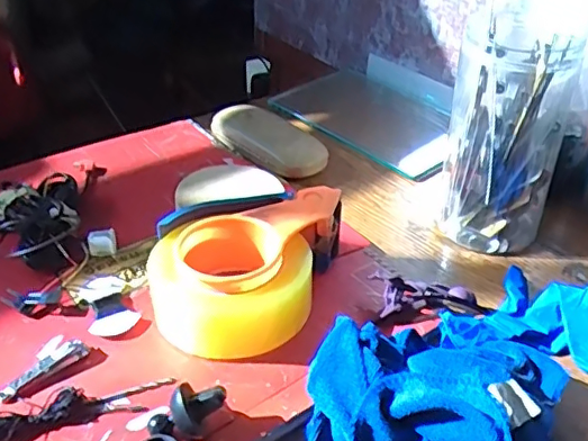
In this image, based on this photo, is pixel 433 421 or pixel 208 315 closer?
pixel 433 421

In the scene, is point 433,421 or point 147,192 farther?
point 147,192

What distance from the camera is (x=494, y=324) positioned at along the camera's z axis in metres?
0.475

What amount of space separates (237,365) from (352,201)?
256 mm

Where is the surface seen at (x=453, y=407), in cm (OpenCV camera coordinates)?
(9.0, 10.6, 35.3)

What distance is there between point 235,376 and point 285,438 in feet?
0.188

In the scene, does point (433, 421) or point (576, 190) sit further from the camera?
point (576, 190)

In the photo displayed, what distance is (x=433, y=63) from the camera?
2.633ft

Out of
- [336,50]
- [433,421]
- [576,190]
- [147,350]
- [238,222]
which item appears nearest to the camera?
[433,421]

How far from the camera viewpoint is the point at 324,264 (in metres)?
0.526

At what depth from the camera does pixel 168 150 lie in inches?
27.82

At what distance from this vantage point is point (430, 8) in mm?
779

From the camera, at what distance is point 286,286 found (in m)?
0.463

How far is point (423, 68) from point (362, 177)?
0.728 ft

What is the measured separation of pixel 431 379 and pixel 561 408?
13.4 cm

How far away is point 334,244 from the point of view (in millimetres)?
537

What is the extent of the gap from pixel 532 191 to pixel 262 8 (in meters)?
0.643

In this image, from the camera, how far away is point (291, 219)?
50.2 centimetres

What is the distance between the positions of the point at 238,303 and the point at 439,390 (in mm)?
155

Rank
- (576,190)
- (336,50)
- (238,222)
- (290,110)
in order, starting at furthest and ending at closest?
(336,50)
(290,110)
(576,190)
(238,222)

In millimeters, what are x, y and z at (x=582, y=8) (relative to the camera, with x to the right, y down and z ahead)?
(276, -202, 594)

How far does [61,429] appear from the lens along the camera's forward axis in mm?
403

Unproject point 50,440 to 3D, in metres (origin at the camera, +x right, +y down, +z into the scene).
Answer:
(-0.151, 0.137, 0.397)
